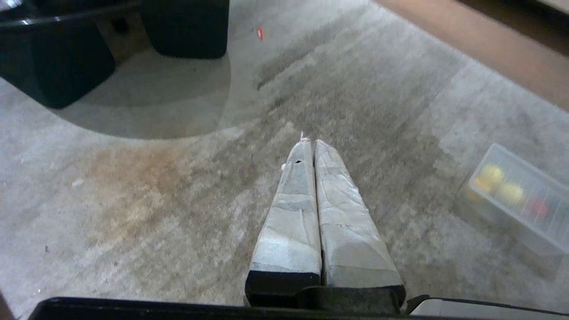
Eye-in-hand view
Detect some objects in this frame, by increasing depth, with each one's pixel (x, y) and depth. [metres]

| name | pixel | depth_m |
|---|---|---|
| small red object | [539, 207] | 0.728 |
| clear plastic container | [513, 195] | 0.732 |
| yellow ball | [511, 194] | 0.733 |
| yellow ball | [491, 175] | 0.756 |

